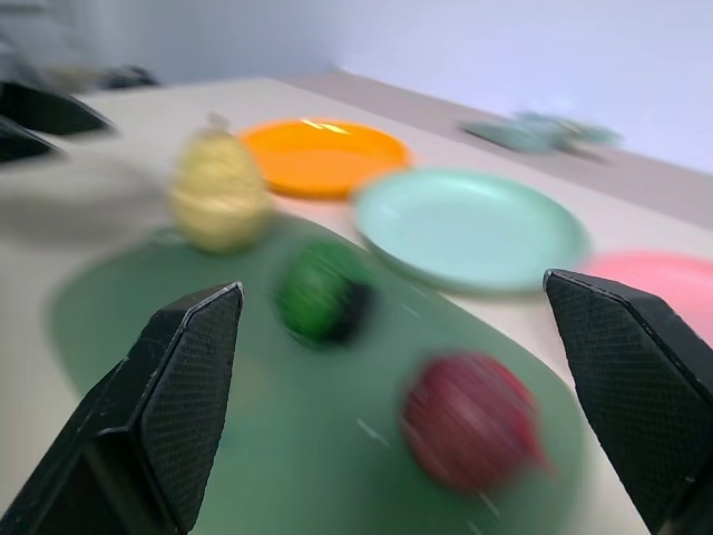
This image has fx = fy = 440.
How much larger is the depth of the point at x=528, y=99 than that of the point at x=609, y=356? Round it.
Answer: Roughly 24 in
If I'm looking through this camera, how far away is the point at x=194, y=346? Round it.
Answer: Roughly 3 in
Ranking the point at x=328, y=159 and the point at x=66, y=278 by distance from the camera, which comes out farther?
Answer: The point at x=328, y=159
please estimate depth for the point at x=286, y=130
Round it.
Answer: Roughly 21 in
